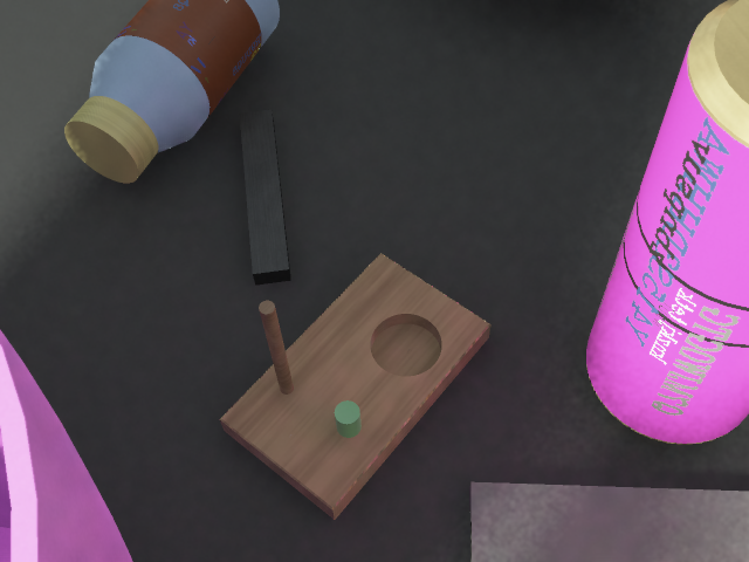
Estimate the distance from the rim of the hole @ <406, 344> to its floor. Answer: 0.6cm.
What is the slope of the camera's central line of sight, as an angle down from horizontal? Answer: 57°.
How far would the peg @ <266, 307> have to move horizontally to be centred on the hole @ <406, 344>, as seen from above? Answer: 4.0cm.
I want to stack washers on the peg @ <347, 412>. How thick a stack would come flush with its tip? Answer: 1.0cm.
